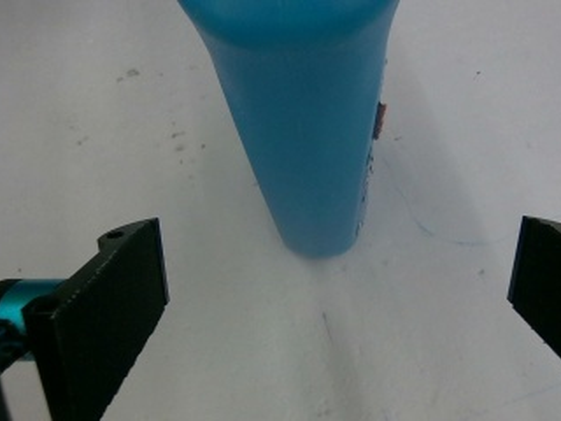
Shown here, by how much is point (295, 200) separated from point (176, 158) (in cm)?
13.1

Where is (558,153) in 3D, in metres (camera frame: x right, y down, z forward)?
(0.160, -0.033, 0.212)

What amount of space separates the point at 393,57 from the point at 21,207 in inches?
10.09

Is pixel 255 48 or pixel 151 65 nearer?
pixel 255 48

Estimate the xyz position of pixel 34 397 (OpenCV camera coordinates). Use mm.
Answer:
(-127, 96, 200)

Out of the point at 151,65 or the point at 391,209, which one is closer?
the point at 391,209

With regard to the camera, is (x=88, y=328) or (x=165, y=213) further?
(x=165, y=213)

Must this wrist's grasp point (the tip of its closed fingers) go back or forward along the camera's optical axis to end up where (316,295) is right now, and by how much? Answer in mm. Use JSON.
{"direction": "forward", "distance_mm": 89}

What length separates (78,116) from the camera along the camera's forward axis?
0.263m

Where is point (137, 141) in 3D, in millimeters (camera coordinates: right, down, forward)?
(-92, -45, 249)

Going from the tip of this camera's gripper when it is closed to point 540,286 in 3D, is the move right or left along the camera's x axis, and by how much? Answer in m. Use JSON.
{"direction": "right", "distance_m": 0.045}

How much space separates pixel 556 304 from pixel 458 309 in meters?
0.120

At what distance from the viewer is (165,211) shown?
22.9 centimetres

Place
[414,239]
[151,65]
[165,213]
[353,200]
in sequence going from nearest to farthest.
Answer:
[353,200] < [414,239] < [165,213] < [151,65]

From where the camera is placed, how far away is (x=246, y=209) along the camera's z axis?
0.731 ft

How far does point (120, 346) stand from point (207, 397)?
129 mm

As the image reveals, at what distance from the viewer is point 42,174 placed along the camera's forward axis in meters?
0.249

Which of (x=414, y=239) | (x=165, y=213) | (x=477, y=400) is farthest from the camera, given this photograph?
(x=165, y=213)

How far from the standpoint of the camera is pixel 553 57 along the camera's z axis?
0.235 meters

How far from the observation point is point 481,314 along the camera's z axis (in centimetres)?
18.7

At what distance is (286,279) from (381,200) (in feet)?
0.228

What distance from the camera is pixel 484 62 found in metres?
0.239

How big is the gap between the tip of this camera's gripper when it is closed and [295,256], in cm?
9.9

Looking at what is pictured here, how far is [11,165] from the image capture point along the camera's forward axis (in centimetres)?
25.5

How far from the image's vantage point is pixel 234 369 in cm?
19.3

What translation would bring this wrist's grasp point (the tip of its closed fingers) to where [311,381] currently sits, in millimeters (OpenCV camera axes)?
(2, 78, 74)
